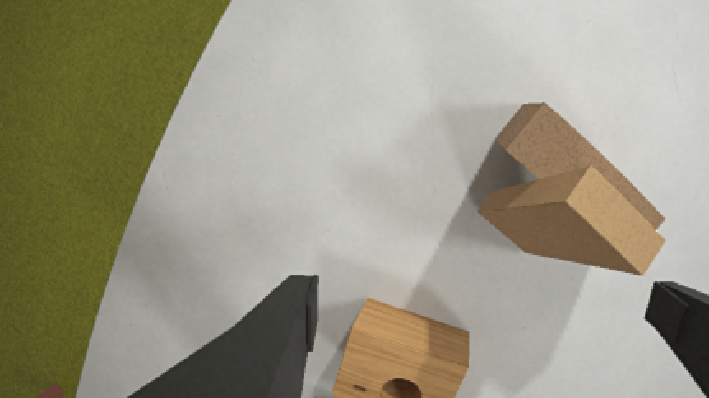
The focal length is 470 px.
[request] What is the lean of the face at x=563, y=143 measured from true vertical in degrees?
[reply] 90
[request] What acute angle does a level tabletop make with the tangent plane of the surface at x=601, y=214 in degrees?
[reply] 18
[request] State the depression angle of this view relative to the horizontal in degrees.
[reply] 72
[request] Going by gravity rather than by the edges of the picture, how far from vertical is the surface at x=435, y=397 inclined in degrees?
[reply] 90
